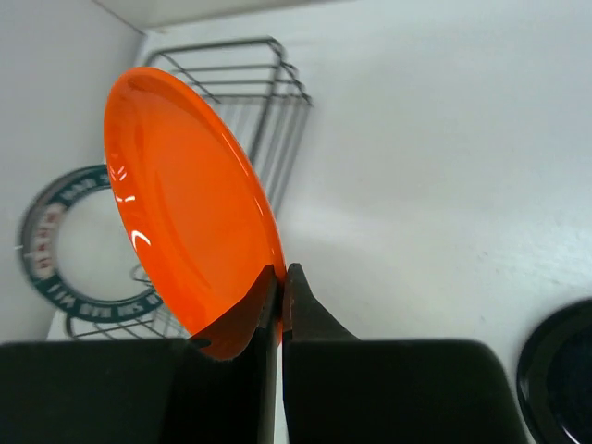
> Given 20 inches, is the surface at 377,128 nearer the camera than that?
Yes.
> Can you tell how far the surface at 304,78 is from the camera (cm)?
Approximately 49.5 centimeters.
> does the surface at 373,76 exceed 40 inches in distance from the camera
No.
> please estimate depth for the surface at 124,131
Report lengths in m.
Approximately 0.194 meters.
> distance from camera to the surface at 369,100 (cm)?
Approximately 43.5 centimeters.
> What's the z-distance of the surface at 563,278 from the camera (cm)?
Approximately 30.1 centimeters.
